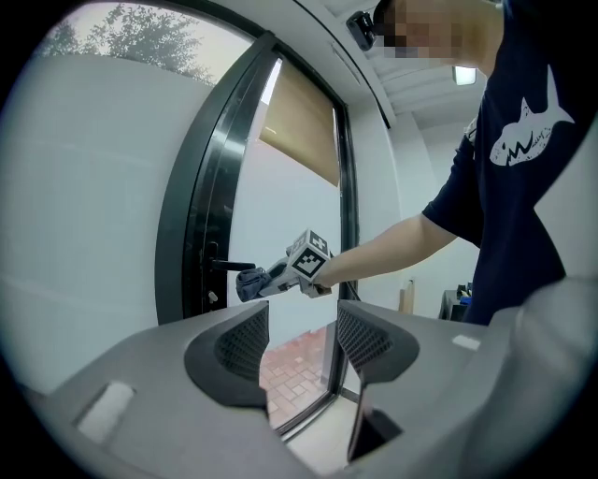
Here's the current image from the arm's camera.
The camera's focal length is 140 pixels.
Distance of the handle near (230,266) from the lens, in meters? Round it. 0.34 meters
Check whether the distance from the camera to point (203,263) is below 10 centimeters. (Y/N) N
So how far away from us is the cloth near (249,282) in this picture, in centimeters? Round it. 32 centimeters
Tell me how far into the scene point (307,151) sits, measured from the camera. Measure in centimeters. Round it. 65 centimeters
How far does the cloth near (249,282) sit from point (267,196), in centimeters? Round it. 32 centimeters
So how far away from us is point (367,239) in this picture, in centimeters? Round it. 84 centimeters
